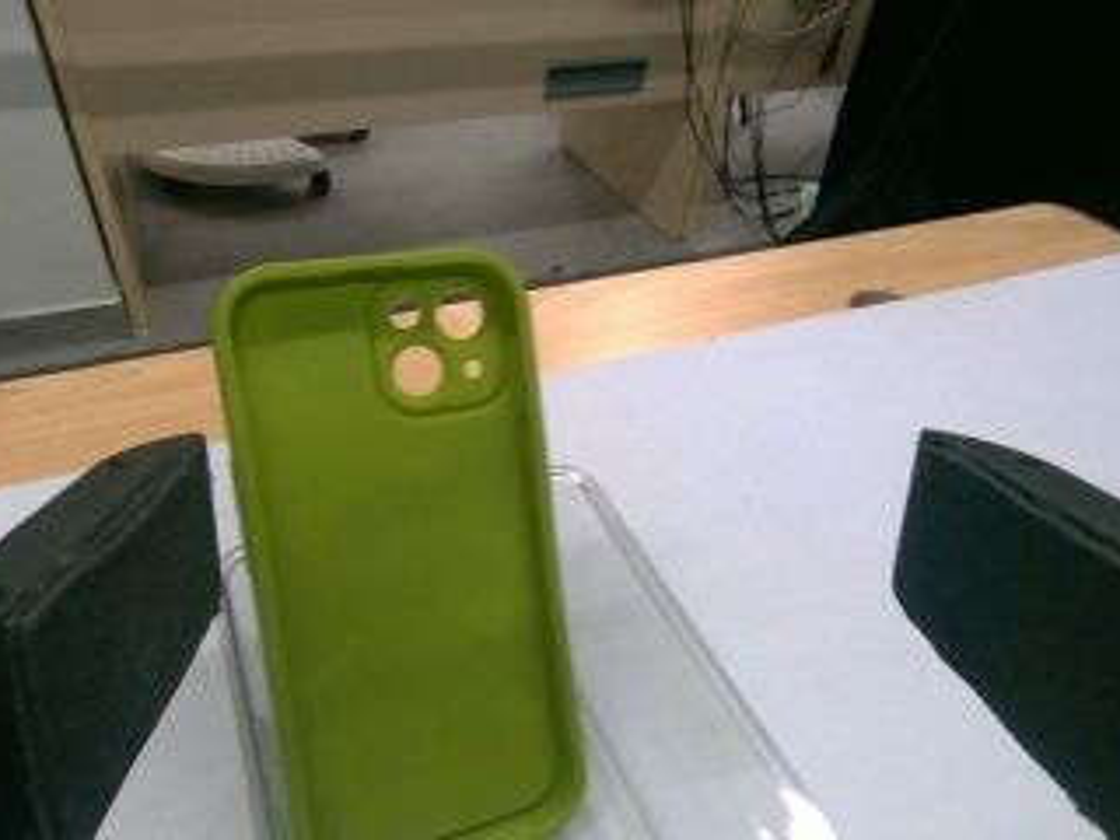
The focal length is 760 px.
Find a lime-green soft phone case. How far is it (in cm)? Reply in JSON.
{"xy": [386, 449], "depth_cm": 18.9}
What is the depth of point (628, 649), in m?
0.25
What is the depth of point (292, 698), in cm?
18.2
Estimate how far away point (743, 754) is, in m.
0.23
